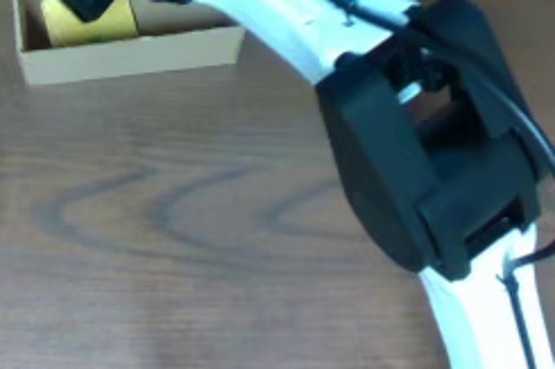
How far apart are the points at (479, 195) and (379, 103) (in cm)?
8.1
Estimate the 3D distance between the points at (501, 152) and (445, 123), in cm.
3.3
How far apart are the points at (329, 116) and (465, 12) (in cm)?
8.6
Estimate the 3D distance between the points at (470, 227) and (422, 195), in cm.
3.8
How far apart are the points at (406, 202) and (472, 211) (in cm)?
4.1
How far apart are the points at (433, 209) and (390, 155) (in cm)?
4.2
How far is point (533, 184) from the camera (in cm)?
54.9
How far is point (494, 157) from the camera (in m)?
0.539
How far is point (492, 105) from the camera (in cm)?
52.9
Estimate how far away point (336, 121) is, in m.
0.522
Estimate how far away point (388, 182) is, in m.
0.515
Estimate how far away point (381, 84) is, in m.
0.509
